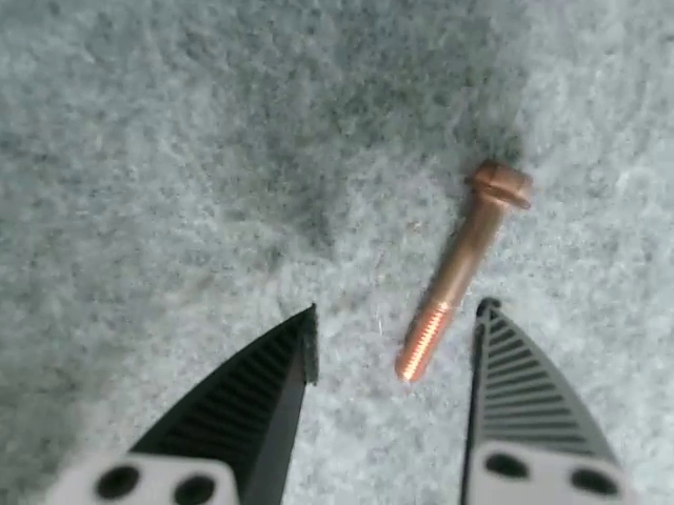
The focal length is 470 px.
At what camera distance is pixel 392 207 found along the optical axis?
0.470ft

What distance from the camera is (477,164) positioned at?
0.481ft

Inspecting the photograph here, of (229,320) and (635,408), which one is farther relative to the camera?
(635,408)

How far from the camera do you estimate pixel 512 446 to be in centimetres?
7.7

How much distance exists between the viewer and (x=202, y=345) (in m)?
0.139

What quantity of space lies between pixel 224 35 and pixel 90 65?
0.106ft

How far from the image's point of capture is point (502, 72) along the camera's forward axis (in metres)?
0.140

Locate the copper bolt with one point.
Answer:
(463, 267)

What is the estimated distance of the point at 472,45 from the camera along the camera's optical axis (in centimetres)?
13.6

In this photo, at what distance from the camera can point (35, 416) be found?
0.435ft

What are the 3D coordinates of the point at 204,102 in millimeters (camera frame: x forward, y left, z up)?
(121, 34, 38)

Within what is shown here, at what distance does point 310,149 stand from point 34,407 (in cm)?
10.4

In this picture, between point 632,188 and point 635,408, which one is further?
point 635,408

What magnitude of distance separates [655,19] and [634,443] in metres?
0.168

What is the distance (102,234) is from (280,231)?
0.152 ft

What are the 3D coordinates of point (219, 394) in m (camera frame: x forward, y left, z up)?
(0.097, 0.024, -0.029)

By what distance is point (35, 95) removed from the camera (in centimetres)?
11.1

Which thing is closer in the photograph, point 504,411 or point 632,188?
point 504,411
